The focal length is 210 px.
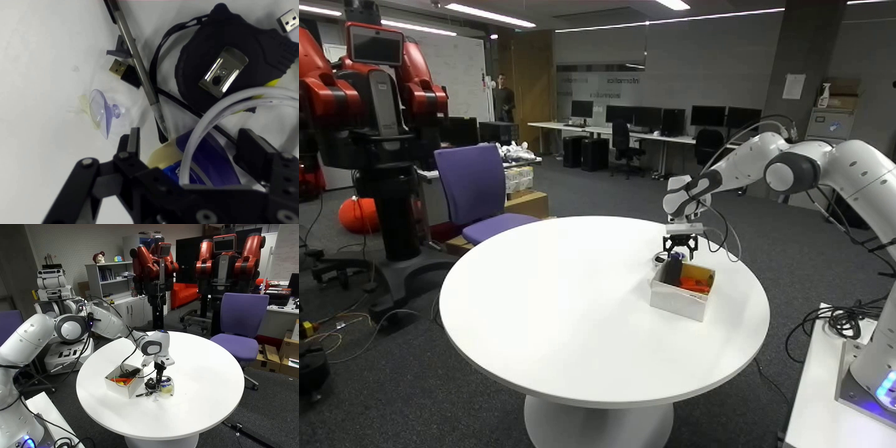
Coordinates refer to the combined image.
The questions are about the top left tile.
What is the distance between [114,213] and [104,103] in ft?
0.405

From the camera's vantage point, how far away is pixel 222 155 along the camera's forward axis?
0.172 metres

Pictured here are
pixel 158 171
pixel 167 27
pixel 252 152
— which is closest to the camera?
pixel 158 171

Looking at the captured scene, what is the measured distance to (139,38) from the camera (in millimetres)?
182

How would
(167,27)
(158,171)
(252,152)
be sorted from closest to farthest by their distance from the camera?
(158,171) → (252,152) → (167,27)

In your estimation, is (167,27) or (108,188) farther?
(167,27)

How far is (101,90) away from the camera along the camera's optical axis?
0.198 m

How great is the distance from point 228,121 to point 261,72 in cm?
5.8

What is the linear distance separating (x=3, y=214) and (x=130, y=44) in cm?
25.4

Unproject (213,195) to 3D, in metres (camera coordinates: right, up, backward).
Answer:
(0.026, -0.034, -0.089)

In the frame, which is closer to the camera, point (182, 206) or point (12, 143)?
point (182, 206)

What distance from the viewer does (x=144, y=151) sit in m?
0.209

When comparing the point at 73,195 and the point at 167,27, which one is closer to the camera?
the point at 73,195

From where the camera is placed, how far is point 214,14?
146 mm

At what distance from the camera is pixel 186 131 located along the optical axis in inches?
7.75

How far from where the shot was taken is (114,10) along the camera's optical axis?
0.168 m

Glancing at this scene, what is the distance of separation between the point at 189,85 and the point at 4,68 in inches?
7.04

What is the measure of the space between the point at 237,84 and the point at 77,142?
0.159 m

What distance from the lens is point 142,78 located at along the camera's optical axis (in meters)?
0.176

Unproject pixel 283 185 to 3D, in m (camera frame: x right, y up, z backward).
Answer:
(0.055, -0.030, -0.088)

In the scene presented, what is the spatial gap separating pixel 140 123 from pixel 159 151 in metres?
0.034

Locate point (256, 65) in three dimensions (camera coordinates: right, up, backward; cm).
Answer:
(7.1, 3.1, -14.3)

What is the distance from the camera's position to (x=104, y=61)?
0.626ft
